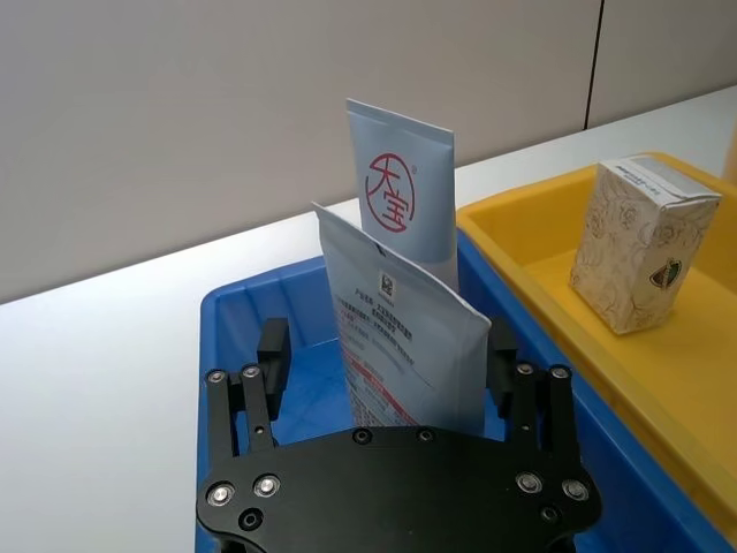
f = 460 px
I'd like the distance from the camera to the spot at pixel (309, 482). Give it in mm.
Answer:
110 millimeters
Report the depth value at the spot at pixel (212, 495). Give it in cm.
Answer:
10.9 centimeters
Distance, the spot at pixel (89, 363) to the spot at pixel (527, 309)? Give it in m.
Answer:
0.308 meters
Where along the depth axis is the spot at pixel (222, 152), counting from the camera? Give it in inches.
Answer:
16.4 inches
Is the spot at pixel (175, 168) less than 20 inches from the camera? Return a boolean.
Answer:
true
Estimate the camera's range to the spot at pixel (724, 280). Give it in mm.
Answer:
319 millimeters
